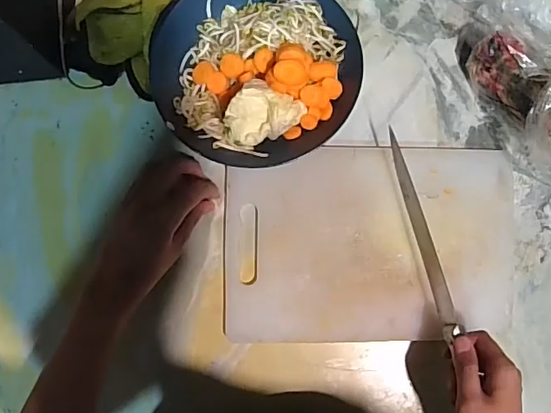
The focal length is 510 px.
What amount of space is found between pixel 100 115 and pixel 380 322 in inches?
13.92

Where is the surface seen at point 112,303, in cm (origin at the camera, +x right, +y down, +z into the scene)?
(-14.1, 8.5, 41.9)

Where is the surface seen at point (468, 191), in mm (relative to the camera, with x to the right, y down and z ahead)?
(197, -15, 490)

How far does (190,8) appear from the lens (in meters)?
0.468

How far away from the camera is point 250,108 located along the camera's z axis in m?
0.445

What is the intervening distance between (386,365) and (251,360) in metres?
0.134

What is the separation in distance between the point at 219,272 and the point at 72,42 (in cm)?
28.3

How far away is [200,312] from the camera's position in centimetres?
49.1

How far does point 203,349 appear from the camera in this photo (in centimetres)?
48.9

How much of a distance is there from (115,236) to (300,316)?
0.188m

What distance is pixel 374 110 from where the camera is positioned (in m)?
0.501

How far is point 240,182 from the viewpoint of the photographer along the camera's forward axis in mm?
495

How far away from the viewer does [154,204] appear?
0.439 m

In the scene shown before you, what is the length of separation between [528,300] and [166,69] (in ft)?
1.452

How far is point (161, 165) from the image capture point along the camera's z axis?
17.86 inches

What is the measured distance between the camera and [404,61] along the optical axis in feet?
1.657

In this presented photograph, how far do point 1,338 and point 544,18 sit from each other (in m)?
0.682

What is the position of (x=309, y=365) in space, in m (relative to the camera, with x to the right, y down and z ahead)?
(0.034, 0.156, 0.483)
